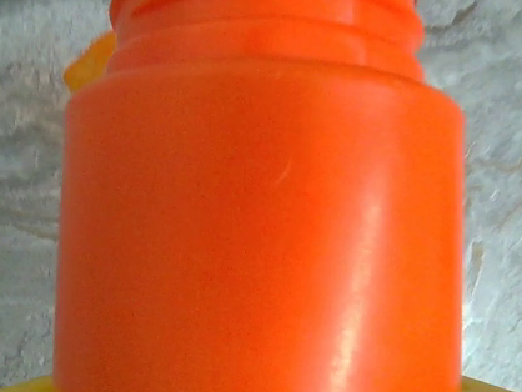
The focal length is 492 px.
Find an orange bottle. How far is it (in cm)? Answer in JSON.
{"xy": [259, 281], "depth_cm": 5.1}
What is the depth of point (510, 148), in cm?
22.8
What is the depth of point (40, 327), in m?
0.172
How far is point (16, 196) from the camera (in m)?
0.179
